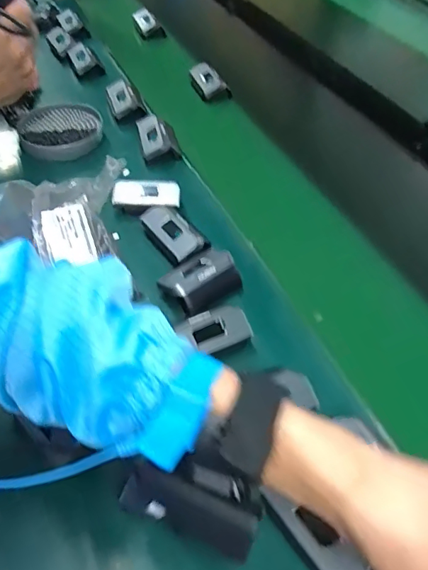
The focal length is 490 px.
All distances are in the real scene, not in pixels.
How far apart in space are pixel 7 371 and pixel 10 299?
0.135ft

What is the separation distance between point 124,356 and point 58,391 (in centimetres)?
3.9

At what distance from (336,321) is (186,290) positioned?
0.41 m

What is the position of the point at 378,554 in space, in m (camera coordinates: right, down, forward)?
(0.071, 0.125, 0.242)

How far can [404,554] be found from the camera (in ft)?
0.79

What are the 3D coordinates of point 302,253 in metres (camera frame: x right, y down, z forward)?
(0.119, -0.045, 0.771)

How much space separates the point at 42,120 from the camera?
2.177 ft

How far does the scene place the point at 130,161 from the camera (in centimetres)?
64.8

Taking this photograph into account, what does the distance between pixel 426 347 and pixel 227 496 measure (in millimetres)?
587

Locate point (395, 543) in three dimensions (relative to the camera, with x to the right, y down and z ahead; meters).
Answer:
(0.077, 0.118, 0.240)

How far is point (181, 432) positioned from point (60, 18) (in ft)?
2.88

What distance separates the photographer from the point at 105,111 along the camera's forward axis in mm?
684

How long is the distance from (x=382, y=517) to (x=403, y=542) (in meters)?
0.01

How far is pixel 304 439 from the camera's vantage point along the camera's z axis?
24.5 cm

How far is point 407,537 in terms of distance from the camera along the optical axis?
0.24 metres

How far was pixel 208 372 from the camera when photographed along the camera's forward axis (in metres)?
0.26

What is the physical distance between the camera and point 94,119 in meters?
0.67

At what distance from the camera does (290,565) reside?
0.34 meters
